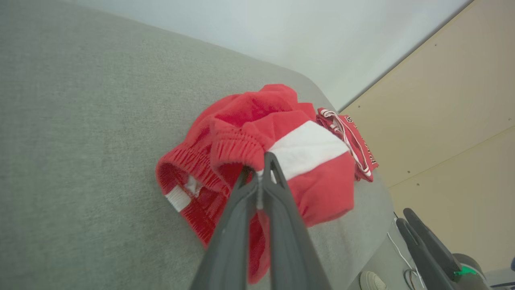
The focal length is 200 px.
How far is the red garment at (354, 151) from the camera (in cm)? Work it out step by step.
True size ≈ 16.1 cm
Edges: (326, 109), (372, 178)
Apparent size = √((372 - 326)² + (178 - 109)²) = 83 px
Depth = focal length × true size / apparent size = 200 × 16.1 / 83 = 38.8 cm
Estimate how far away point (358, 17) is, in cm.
68.2
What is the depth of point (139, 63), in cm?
23.0
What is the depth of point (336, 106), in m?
1.228
